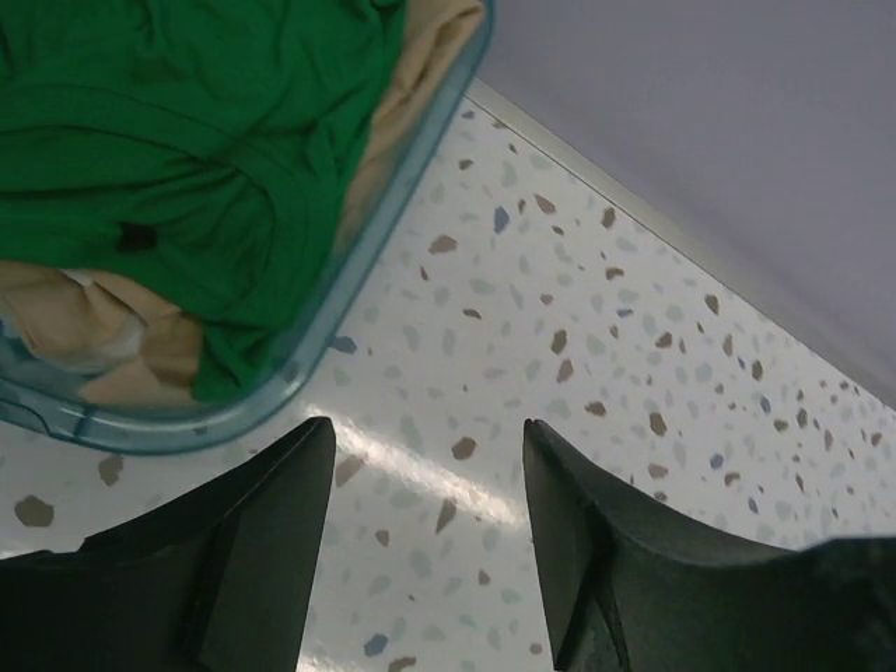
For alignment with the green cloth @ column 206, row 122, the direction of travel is left.
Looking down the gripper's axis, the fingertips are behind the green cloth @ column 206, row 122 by 18.6 centimetres.
